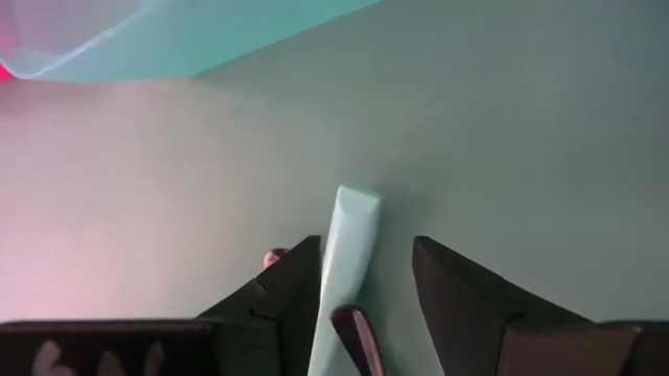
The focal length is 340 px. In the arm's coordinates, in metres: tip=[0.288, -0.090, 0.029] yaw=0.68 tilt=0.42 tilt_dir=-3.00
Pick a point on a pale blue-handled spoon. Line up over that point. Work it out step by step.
Pale blue-handled spoon: pixel (348, 251)
Going straight down, the gripper lands at: (394, 223)
Offset right in the picture ≈ -0.018 m
Offset up in the picture ≈ -0.011 m
Picture right, in the arm's axes = (cos(yaw), sin(yaw)) = (cos(0.68), sin(0.68)) = (0.778, 0.629)
Picture up, in the arm's axes = (-sin(yaw), cos(yaw)) = (-0.629, 0.778)
Move = offset right × picture right + offset up × picture up = -0.018 × (0.778, 0.629) + (-0.011) × (-0.629, 0.778) = (-0.007, -0.020) m
New position = tip + move = (0.288, -0.090) + (-0.007, -0.020) = (0.281, -0.110) m
Distance to move = √((-0.007)² + (-0.020)²) = 0.021 m
Lined up before the move (within 0.02 m)? 0.021 ≥ 0.02, so no
